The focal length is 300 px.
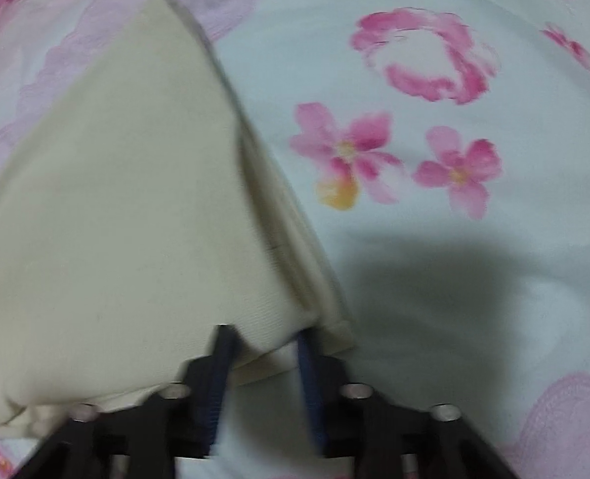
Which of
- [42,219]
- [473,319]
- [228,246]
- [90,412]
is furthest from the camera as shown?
[42,219]

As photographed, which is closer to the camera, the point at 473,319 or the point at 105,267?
the point at 473,319

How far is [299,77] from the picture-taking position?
137 mm

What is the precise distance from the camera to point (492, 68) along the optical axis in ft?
0.353

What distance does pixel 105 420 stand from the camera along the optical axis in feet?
0.191

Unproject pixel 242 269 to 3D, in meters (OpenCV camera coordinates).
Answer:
(-0.022, 0.013, 0.129)

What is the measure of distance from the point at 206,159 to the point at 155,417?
120 millimetres

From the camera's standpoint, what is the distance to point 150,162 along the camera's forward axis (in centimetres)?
15.5

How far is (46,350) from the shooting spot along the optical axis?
161mm

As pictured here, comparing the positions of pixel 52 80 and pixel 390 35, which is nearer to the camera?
pixel 390 35

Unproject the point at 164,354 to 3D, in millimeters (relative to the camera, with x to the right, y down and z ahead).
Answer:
(-65, 58, 136)

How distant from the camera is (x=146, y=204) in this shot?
15.3cm

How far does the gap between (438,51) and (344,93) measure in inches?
2.15

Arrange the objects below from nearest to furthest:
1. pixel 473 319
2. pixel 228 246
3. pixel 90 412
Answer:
pixel 90 412
pixel 473 319
pixel 228 246

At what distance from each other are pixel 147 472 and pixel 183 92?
17.5 cm

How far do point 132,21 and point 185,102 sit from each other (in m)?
0.117

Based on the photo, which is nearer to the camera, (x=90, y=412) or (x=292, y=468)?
(x=90, y=412)

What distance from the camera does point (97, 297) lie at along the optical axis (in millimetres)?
153

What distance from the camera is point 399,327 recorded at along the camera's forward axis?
116mm

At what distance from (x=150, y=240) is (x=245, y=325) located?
0.233 feet

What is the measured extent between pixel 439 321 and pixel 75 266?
209 mm

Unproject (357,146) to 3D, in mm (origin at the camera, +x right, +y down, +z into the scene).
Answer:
(28, -41, 129)

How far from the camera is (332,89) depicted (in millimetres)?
132
